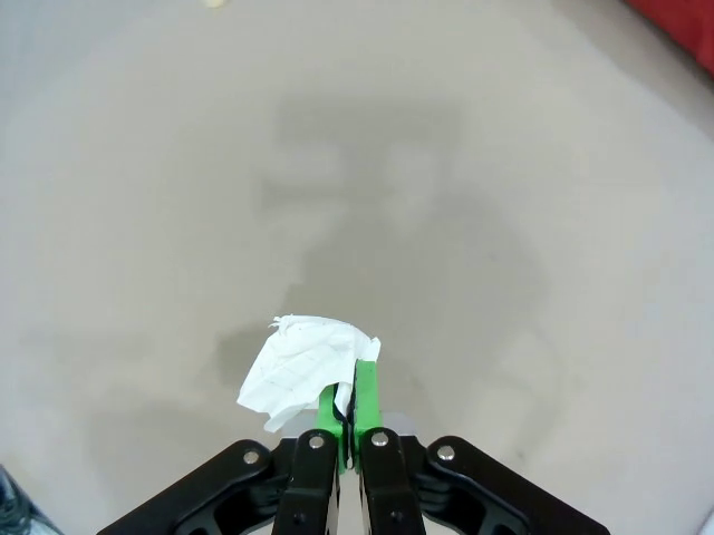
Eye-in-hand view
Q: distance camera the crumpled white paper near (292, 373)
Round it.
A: 14 cm
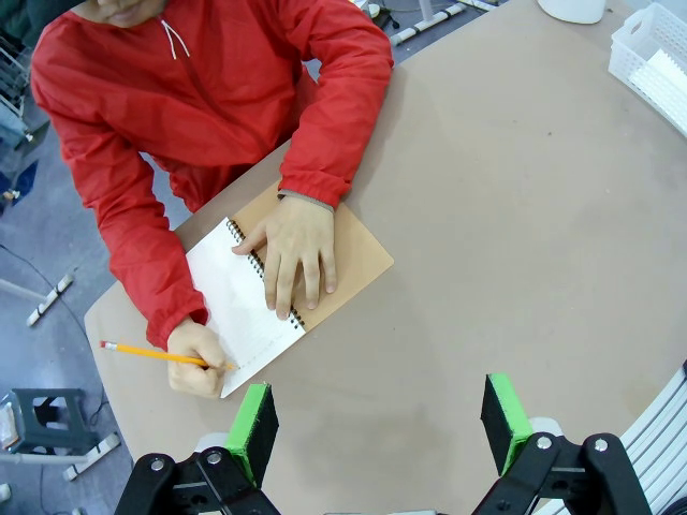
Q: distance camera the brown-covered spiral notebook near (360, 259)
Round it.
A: 47 cm
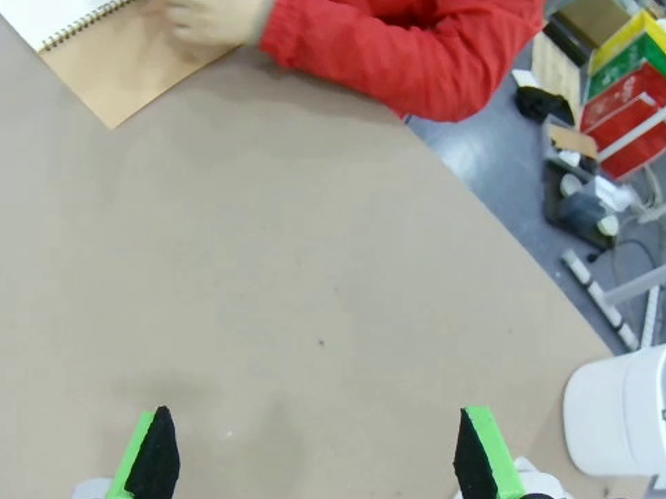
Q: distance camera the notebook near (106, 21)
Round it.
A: 48 cm
